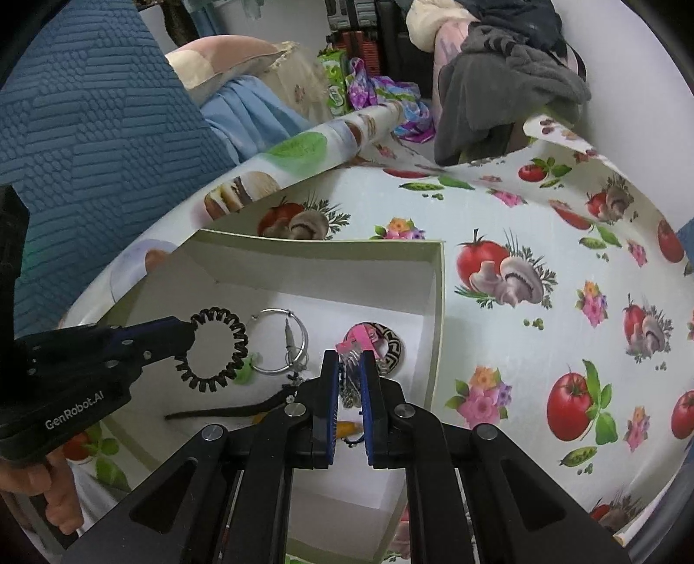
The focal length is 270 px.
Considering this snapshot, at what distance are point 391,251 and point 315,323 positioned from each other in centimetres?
12.1

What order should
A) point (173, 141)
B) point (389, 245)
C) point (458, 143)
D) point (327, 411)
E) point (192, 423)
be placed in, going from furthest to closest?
point (458, 143), point (173, 141), point (192, 423), point (389, 245), point (327, 411)

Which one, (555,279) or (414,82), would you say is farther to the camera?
(414,82)

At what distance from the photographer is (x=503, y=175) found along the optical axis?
0.481 meters

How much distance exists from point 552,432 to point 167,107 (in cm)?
52.5

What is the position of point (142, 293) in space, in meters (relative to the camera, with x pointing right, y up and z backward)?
(-0.184, -0.009, -0.188)

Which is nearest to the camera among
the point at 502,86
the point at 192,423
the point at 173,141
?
the point at 192,423

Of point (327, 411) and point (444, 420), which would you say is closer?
point (327, 411)

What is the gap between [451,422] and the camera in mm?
182

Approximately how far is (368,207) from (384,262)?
0.515 ft

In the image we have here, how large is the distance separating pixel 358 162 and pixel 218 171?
21.1cm

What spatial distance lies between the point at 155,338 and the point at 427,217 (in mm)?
270

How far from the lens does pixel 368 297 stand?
8.55 inches

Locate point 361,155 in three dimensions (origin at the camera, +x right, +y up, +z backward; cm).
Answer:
(3.0, 25.6, -49.9)

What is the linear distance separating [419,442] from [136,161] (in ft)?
1.096

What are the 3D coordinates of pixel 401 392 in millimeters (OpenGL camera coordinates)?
(20, -39, -89)

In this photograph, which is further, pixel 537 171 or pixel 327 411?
pixel 537 171

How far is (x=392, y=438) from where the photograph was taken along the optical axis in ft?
0.230

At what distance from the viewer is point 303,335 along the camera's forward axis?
9.45 inches

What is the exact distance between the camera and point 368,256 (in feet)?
0.520

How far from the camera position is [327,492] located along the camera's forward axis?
168 mm

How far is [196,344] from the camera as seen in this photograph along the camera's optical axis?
0.487 feet

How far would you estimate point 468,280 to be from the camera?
0.237 metres
